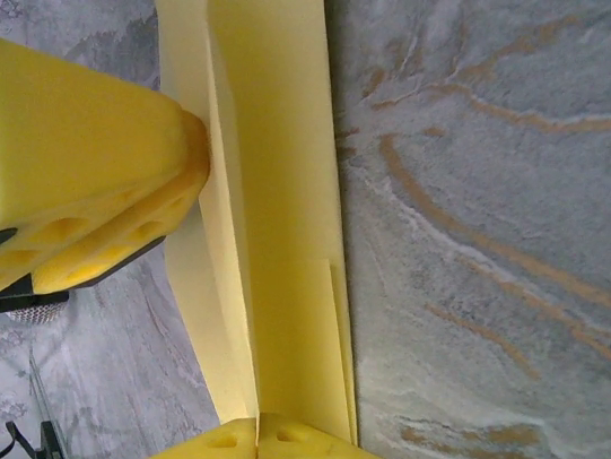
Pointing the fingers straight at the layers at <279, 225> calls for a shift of 0.5 cm to the right and 4.1 cm up.
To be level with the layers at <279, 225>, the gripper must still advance 1.8 cm.
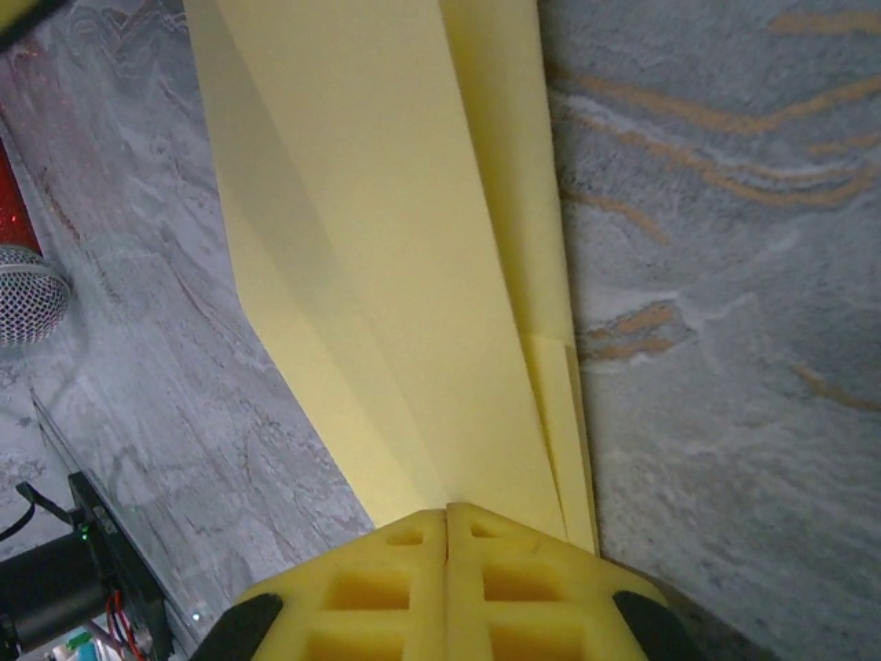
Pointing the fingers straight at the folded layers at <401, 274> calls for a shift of 0.8 cm to the left and 4.3 cm up.
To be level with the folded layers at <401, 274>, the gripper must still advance 1.2 cm.
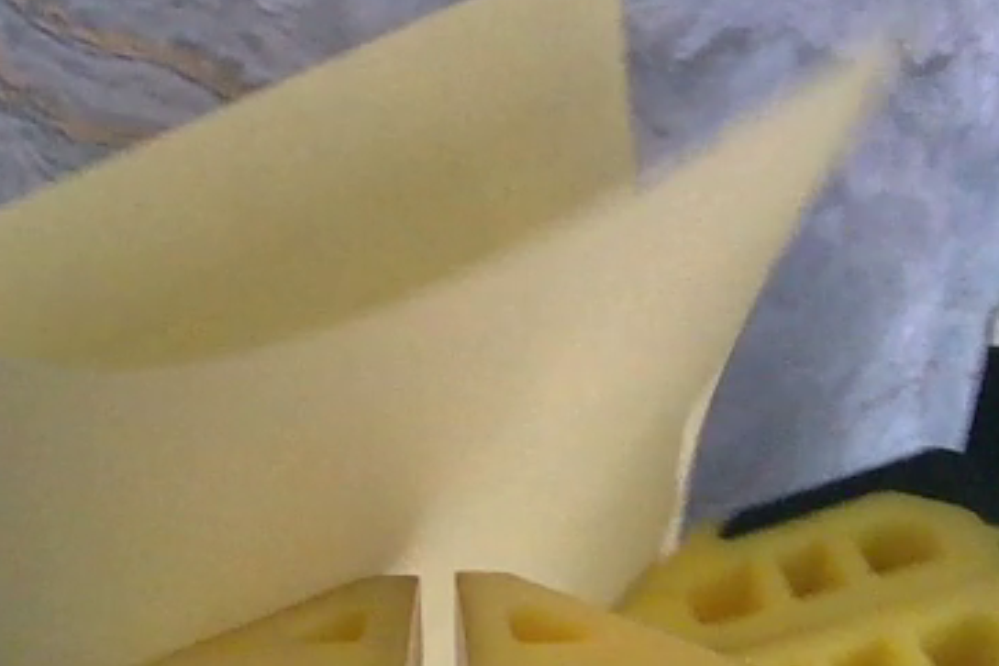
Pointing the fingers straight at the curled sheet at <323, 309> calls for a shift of 1.0 cm to the left and 2.2 cm up.
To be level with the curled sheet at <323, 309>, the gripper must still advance 1.8 cm.
